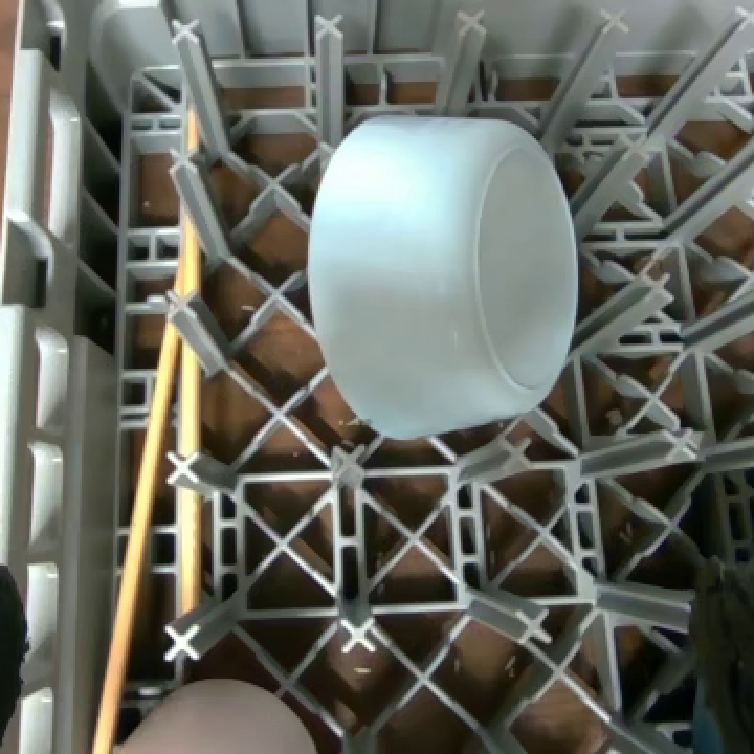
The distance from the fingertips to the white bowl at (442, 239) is 128 mm.
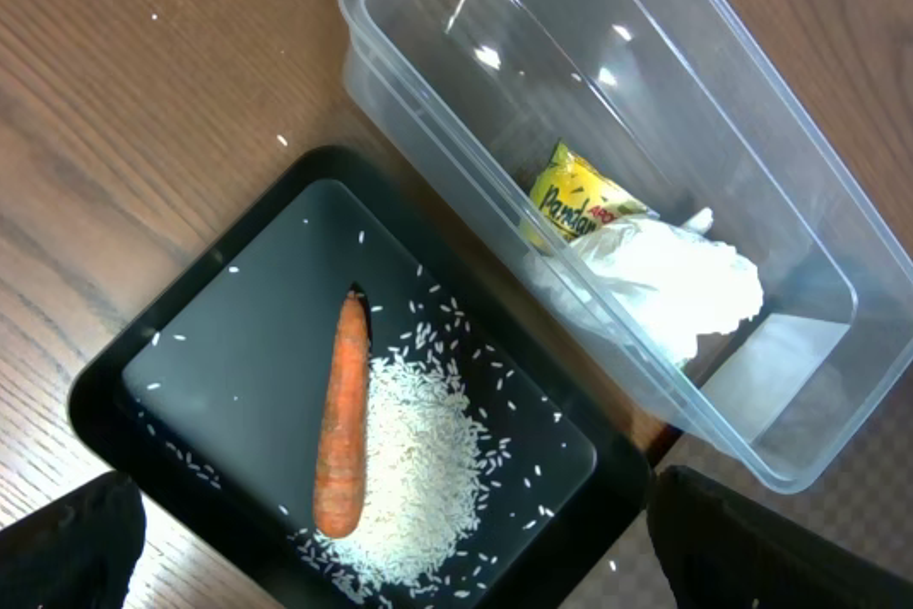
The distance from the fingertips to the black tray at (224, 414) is 225 mm.
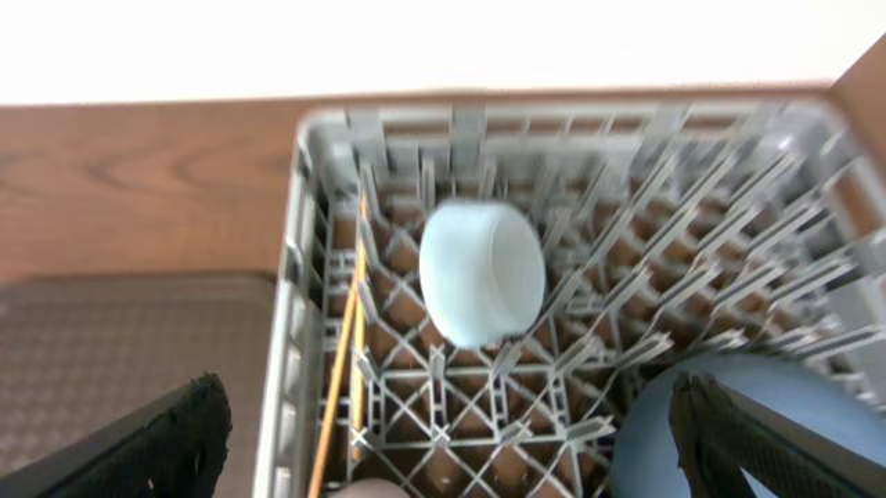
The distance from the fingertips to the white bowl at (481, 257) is 214 mm.
